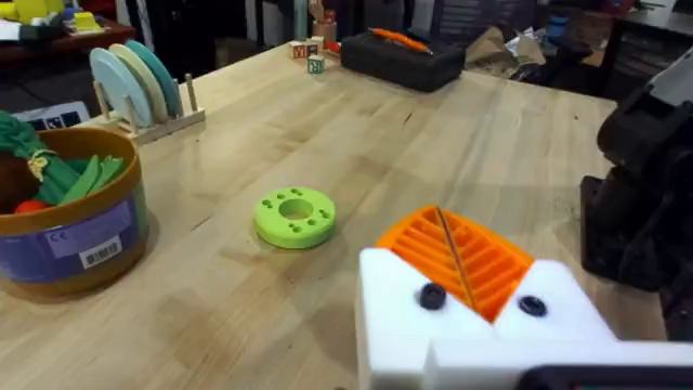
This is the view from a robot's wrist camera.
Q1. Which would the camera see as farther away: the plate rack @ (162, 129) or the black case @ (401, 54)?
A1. The black case.

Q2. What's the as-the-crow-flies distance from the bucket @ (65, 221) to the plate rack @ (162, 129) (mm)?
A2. 317 millimeters.

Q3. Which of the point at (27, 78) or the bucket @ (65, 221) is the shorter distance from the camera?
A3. The bucket @ (65, 221).

